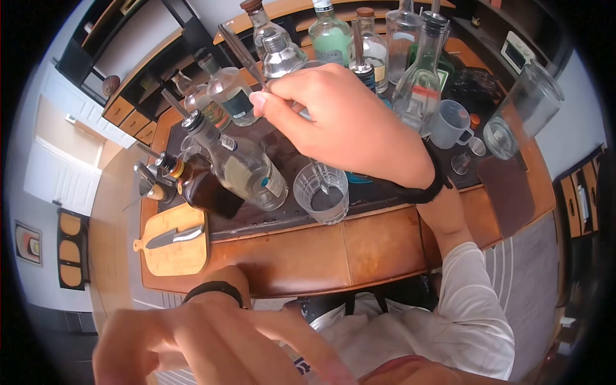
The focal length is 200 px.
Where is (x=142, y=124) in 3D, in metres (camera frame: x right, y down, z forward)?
(-1.650, -0.718, 1.282)

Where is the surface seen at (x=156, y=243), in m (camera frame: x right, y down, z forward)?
(-0.453, 0.132, 0.431)

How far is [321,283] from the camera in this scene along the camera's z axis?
0.339 metres

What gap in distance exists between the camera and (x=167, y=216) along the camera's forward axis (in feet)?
1.459

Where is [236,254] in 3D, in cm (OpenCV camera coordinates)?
(-16.1, 11.9, 38.6)

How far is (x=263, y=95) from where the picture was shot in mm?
130

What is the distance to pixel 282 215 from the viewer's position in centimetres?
39.1

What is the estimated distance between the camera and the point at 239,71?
0.353m

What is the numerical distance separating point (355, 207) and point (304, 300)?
41.3 cm

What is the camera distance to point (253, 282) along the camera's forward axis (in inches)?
14.37

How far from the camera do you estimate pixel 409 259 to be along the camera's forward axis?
1.040 ft

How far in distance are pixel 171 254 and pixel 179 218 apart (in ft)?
0.333

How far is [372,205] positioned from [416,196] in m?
0.190

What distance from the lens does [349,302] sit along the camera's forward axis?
1.599 ft

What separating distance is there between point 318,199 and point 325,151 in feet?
0.817

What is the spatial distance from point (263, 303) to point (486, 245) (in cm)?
107.5

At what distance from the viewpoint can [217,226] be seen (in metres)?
0.419

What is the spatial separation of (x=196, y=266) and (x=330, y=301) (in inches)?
15.05
